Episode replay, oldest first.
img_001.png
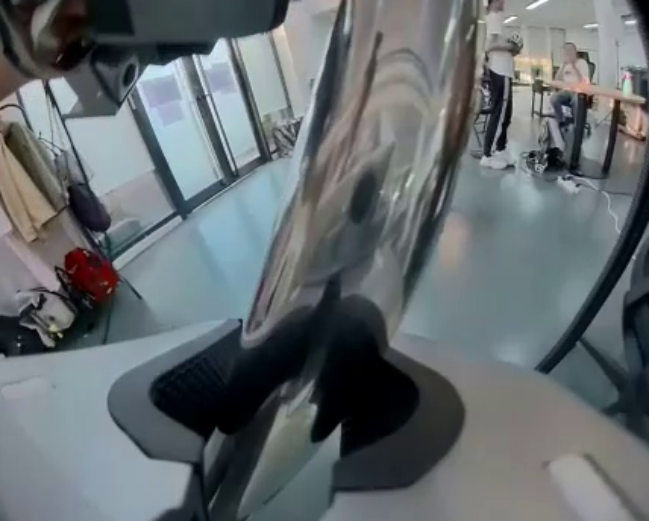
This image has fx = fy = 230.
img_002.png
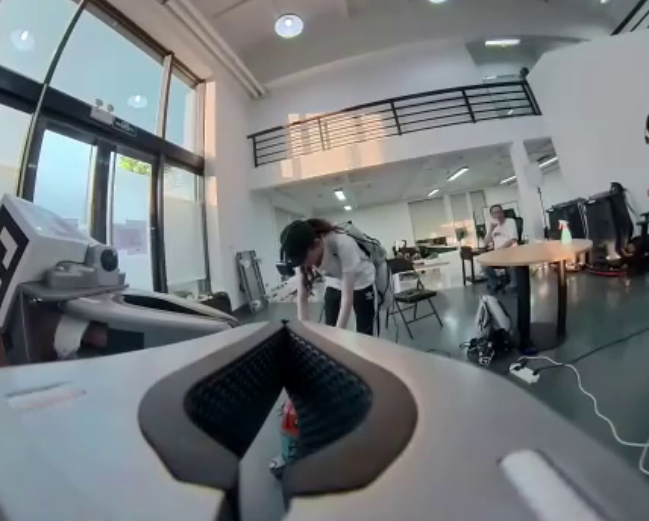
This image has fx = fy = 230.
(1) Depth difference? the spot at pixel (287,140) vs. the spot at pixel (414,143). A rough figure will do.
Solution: 2 ft.
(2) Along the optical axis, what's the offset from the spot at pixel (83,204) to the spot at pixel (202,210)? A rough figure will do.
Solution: 6 ft.
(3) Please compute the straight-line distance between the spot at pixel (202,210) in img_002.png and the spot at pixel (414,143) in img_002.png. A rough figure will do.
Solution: 13 ft.
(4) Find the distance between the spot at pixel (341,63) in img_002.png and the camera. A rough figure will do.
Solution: 12 ft.
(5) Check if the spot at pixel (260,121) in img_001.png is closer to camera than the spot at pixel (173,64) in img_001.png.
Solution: No.
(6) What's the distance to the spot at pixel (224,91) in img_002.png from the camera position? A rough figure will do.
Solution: 11 ft.
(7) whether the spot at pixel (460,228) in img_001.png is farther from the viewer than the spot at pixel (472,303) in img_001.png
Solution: Yes.
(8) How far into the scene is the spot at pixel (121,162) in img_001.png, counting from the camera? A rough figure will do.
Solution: 5 ft.
